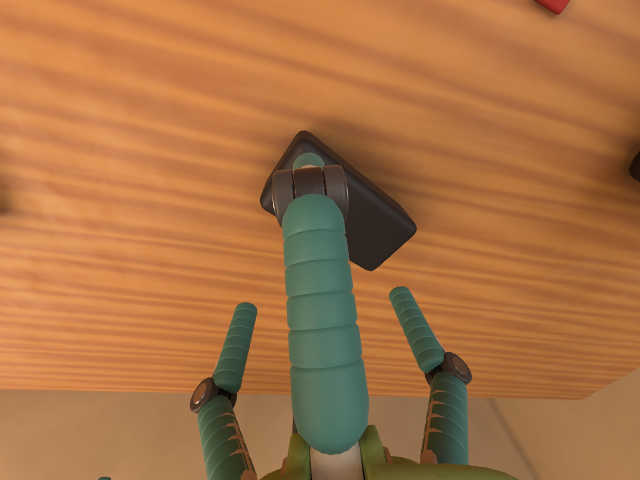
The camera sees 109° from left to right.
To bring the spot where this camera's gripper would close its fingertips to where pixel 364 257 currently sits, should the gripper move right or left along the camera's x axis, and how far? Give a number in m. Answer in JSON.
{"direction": "right", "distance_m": 0.038}

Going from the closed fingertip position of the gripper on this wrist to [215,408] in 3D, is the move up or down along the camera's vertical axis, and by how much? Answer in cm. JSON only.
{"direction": "down", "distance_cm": 5.5}

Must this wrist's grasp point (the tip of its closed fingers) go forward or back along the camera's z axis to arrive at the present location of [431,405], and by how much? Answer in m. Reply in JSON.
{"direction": "back", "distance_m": 0.041}

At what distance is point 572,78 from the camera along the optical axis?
175 mm

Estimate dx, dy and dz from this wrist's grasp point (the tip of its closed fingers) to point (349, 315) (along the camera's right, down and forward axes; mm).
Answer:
(6, -2, -91)

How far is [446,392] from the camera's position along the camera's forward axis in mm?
93

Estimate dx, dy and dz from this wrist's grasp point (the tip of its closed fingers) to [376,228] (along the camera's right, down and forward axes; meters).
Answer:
(0.045, -0.025, 0.048)

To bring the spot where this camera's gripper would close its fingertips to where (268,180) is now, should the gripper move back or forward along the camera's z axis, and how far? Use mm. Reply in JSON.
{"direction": "forward", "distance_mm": 44}

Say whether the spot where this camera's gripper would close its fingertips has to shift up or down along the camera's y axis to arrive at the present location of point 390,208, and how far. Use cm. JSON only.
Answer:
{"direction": "up", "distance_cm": 3.9}

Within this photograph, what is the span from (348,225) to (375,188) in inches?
1.52

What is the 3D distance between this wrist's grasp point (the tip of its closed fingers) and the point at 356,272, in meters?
0.148

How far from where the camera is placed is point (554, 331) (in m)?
0.368

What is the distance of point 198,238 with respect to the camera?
23.3 cm

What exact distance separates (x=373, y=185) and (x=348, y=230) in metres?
0.045

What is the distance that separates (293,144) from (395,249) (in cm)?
11.6

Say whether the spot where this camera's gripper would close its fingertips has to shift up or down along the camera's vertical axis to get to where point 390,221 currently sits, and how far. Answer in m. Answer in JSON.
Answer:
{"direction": "up", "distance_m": 0.030}

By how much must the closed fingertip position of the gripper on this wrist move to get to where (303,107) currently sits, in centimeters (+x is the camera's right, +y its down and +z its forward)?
(-1.2, -11.7, 4.3)

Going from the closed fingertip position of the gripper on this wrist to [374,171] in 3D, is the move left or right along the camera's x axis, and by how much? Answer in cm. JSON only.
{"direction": "right", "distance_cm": 4.9}

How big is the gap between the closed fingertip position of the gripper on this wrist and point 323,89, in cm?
13.2

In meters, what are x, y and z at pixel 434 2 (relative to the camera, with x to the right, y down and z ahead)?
(0.073, -0.152, 0.147)
